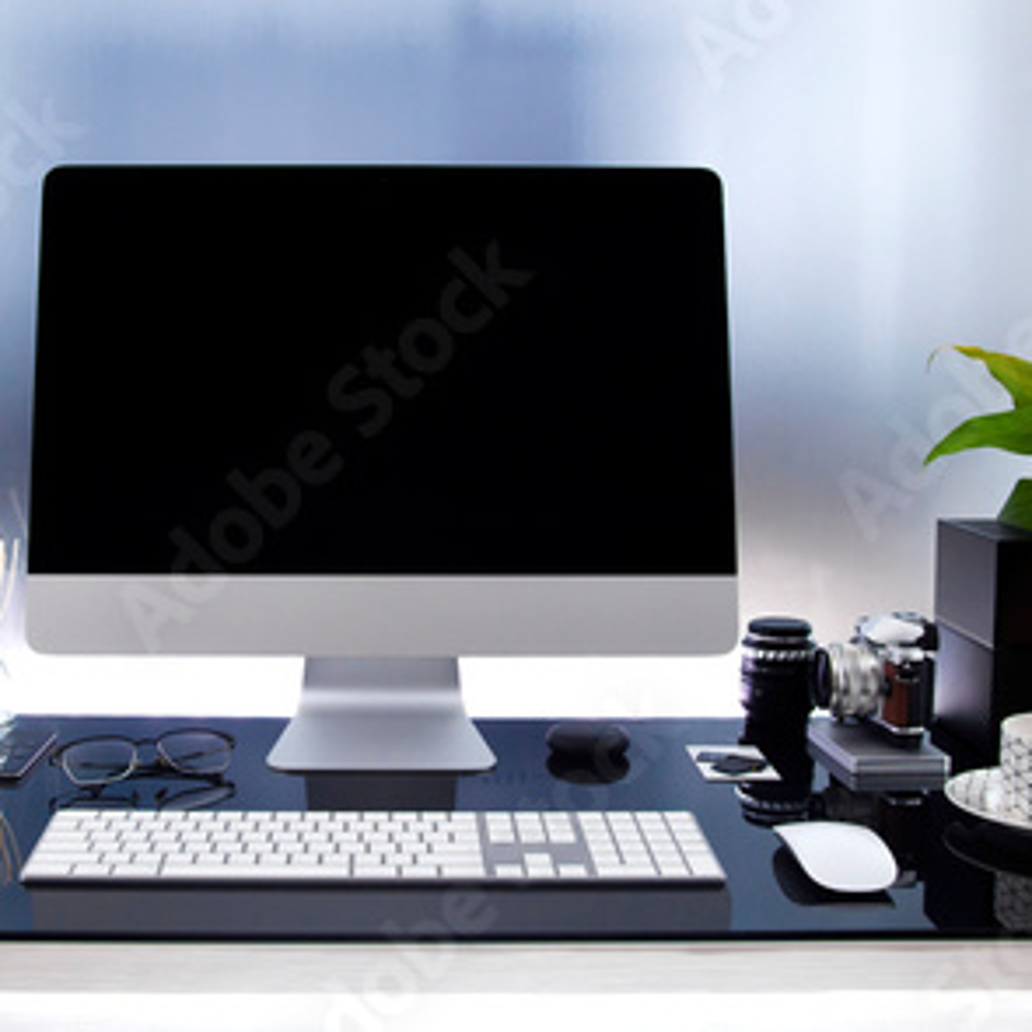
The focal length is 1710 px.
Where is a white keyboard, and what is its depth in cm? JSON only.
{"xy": [372, 851], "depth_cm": 104.3}
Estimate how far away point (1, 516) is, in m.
1.489
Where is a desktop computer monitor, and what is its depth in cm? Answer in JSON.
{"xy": [383, 432], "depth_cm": 123.3}
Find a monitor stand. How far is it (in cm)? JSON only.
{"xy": [383, 718], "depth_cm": 127.5}
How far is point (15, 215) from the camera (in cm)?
147.1
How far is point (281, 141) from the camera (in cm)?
146.1
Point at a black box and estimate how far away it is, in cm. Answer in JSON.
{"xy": [991, 634], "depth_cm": 125.8}
